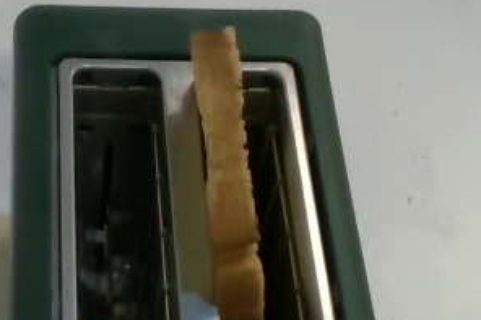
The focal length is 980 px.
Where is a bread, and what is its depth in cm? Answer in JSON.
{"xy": [215, 49], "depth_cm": 32.4}
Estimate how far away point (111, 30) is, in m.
0.387
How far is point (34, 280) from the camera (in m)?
0.328
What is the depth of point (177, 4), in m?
0.619
